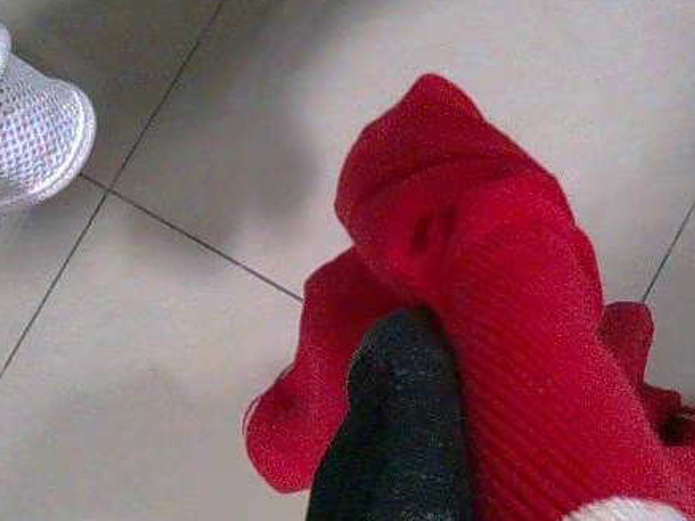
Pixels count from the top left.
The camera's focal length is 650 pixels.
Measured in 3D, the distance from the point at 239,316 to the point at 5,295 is 0.298 metres.
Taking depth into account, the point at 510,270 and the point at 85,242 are 0.781 metres apart.
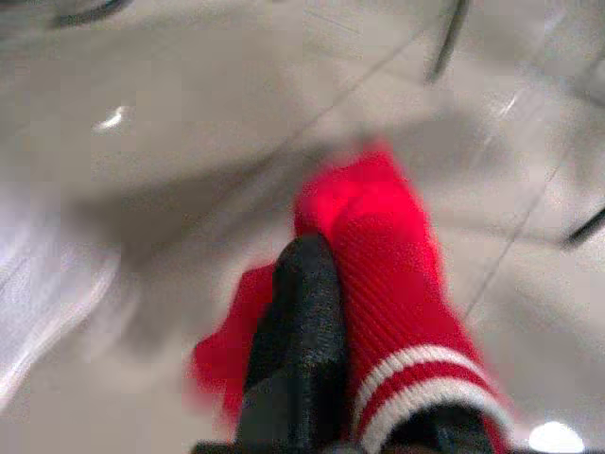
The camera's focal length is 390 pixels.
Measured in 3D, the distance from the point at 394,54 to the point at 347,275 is 1.194 metres.
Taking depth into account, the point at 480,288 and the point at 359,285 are 0.820 metres apart.
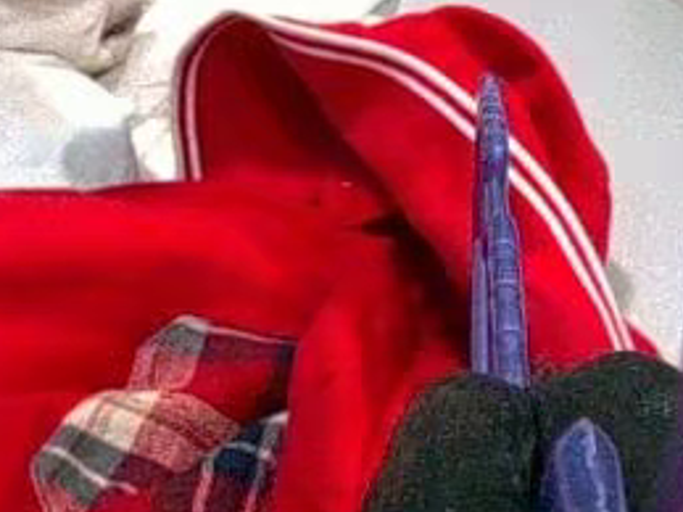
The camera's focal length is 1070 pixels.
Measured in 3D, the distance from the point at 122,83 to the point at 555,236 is 0.204 metres.
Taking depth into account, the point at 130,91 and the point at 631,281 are 0.210 metres apart.
